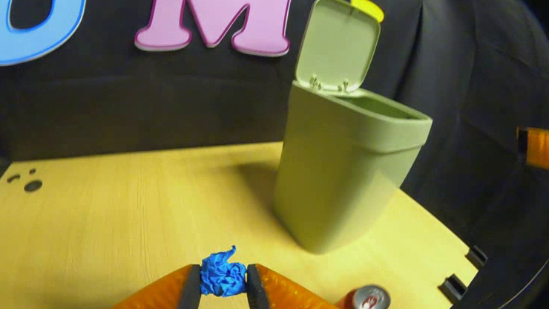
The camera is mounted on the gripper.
From the lens, pixel (156, 127) is about 48.7 centimeters away.
Pixel (386, 111) is at a depth of 40.2 centimeters.
The distance separating pixel (389, 180) and pixel (343, 56) is roughly 24.7 centimeters.
How much farther pixel (343, 56) is than pixel (389, 180) from the camera: 5.4 centimeters.
From the viewpoint of this photo, pixel (214, 105) is 51.9 centimeters away.
